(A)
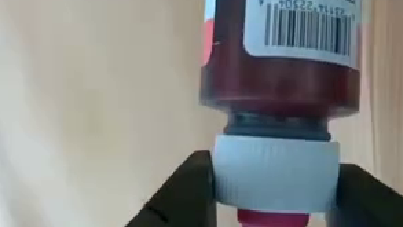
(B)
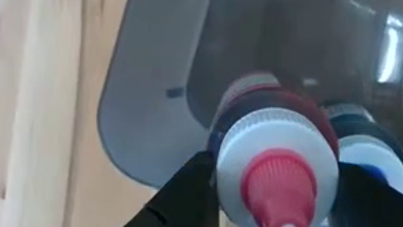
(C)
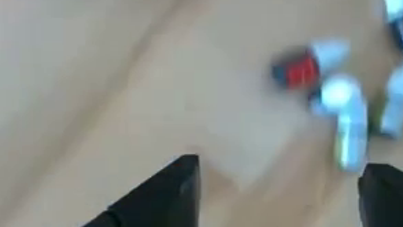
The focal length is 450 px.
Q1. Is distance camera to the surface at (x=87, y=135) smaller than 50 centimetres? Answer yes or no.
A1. Yes

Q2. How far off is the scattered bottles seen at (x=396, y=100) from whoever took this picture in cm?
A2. The camera is 26.2 centimetres from the scattered bottles seen at (x=396, y=100).

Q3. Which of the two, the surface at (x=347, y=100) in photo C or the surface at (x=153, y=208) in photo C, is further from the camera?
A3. The surface at (x=347, y=100) in photo C is further.

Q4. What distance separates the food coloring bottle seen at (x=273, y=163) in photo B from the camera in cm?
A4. 8.6 centimetres or so.

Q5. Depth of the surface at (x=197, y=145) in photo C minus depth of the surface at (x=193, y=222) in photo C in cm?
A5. Close to 17.7 centimetres.

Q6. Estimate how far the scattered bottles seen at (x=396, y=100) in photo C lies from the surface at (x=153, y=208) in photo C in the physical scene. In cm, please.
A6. Around 22.6 centimetres.

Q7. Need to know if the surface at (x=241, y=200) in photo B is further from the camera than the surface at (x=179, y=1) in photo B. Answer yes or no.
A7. No

